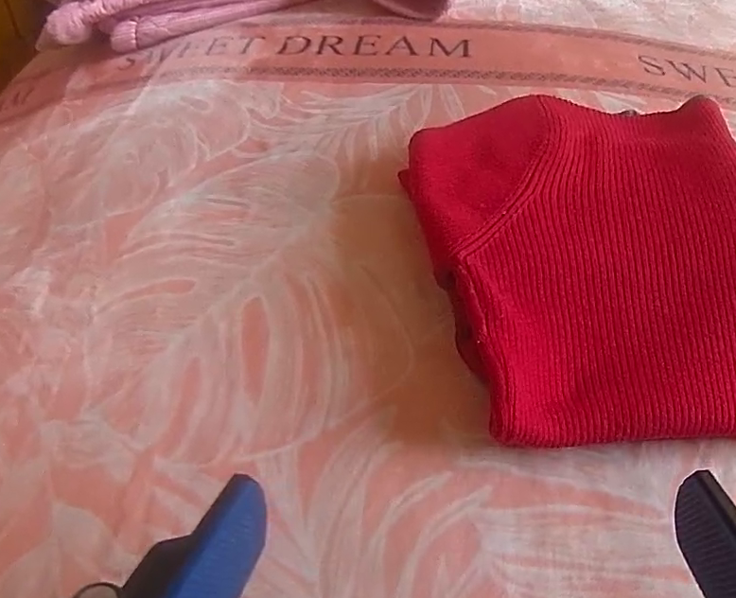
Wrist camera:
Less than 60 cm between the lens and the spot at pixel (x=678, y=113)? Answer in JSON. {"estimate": true}
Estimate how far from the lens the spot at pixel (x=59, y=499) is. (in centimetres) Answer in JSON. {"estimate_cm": 28.8}
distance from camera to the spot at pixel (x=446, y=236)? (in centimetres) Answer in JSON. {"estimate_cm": 31.4}
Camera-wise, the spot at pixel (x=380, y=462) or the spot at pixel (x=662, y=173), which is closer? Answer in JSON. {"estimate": "spot at pixel (x=380, y=462)"}
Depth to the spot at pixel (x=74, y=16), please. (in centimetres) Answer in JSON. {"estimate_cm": 56.2}
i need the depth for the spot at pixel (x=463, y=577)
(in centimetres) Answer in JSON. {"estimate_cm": 24.1}
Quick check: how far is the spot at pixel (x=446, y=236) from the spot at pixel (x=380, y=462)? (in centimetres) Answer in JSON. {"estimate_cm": 12.6}
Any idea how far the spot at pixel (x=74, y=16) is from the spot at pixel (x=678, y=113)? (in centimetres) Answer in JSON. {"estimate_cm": 64.4}
